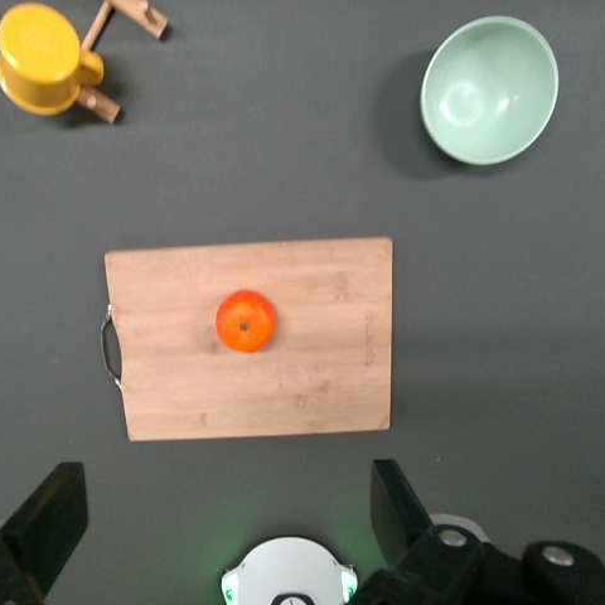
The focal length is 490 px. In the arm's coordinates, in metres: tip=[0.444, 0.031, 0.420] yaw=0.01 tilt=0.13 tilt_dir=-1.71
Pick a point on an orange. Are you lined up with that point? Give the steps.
Orange: pixel (247, 315)
Where the gripper would land: (258, 285)
Error right in the picture ≈ -0.011 m
Error up in the picture ≈ -0.024 m
Picture right, in the arm's axes = (cos(yaw), sin(yaw)) = (cos(0.01), sin(0.01)) = (1.000, 0.010)
Picture up, in the arm's axes = (-sin(yaw), cos(yaw)) = (-0.010, 1.000)
Move = error right * picture right + error up * picture up = -0.011 * (1.000, 0.010) + (-0.024) * (-0.010, 1.000) = (-0.011, -0.024) m
Target = tip + move = (0.444, 0.031) + (-0.011, -0.024) = (0.433, 0.007) m
Length of the move = sqrt((-0.011)^2 + (-0.024)^2) = 0.026 m
Lined up (within 0.02 m)? 0.026 >= 0.02, so no
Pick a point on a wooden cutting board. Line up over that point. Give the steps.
Wooden cutting board: pixel (320, 378)
Where the gripper would land: (258, 285)
Error right in the picture ≈ 0.073 m
Error up in the picture ≈ -0.117 m
Picture right, in the arm's axes = (cos(yaw), sin(yaw)) = (cos(0.01), sin(0.01)) = (1.000, 0.010)
Picture up, in the arm's axes = (-sin(yaw), cos(yaw)) = (-0.010, 1.000)
Move = error right * picture right + error up * picture up = 0.073 * (1.000, 0.010) + (-0.117) * (-0.010, 1.000) = (0.074, -0.116) m
Target = tip + move = (0.444, 0.031) + (0.074, -0.116) = (0.518, -0.085) m
Length of the move = sqrt(0.074^2 + (-0.116)^2) = 0.138 m
Already lined up (within 0.02 m)? 0.138 >= 0.02, so no
